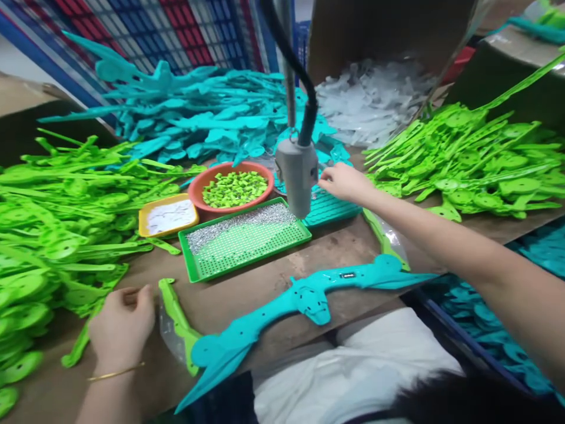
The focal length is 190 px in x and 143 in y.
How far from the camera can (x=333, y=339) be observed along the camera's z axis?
44.6 cm

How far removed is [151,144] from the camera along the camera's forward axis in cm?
54.7

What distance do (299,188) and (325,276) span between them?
221 millimetres

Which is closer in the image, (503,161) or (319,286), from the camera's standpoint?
(319,286)

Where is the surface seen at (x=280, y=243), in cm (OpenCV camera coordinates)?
(-0.3, 8.8, 38.9)

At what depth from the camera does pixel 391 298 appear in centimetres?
30.8

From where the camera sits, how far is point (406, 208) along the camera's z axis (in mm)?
265

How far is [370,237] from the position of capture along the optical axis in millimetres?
381

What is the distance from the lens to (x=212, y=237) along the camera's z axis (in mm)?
421

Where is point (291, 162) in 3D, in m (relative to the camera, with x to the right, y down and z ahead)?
(0.009, -0.064, 0.182)

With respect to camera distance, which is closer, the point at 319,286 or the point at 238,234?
the point at 319,286

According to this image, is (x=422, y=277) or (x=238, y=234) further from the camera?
(x=238, y=234)

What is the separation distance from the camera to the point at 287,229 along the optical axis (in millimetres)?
407

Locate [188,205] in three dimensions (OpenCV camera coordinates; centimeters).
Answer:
(-22.6, -2.0, 46.6)

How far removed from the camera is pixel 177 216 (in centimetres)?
45.0

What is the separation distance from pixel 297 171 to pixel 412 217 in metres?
0.190

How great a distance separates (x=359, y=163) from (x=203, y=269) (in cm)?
51.8

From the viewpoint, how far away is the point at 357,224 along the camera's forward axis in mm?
407

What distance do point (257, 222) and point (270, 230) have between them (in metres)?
0.040

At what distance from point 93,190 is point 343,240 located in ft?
1.902

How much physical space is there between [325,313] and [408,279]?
15.6 cm
